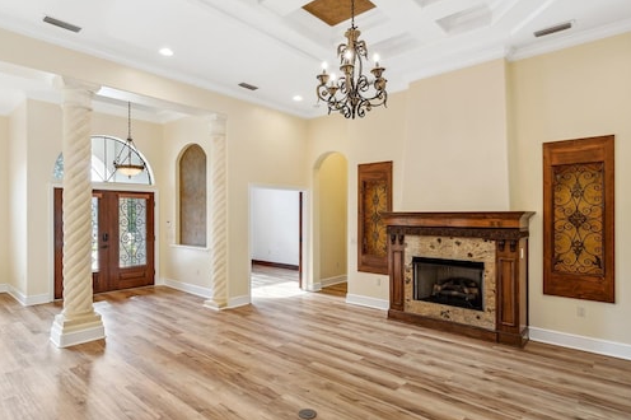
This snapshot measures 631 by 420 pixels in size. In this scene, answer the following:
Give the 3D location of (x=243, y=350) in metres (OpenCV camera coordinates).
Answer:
(-0.85, 1.65, 4.29)

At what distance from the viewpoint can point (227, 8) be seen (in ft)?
12.4

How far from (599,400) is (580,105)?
3220mm

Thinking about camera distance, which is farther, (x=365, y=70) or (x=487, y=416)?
(x=365, y=70)

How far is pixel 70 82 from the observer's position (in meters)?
4.29

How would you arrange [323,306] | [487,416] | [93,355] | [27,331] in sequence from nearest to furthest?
[487,416], [93,355], [27,331], [323,306]

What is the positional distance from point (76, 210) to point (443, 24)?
5.03m

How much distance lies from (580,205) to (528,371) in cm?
207

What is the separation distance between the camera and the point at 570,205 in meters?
4.61

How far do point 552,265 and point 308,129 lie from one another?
498cm

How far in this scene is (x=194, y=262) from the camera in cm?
737

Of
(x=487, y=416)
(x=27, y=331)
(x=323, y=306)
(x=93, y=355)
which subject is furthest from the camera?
(x=323, y=306)

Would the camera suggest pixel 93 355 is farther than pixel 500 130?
No

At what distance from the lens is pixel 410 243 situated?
5.50m

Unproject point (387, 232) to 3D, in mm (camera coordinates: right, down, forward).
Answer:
(1092, 338, 5717)

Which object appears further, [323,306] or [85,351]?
[323,306]

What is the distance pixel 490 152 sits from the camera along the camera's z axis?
16.2ft

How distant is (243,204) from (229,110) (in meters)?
1.64

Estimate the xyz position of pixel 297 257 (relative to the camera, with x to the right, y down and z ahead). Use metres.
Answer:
(-0.57, 1.40, 10.87)

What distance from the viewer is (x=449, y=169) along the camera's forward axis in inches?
209

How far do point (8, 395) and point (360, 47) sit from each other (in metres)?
4.46

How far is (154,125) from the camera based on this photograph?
7.95m

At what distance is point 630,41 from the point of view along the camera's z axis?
4.24 m
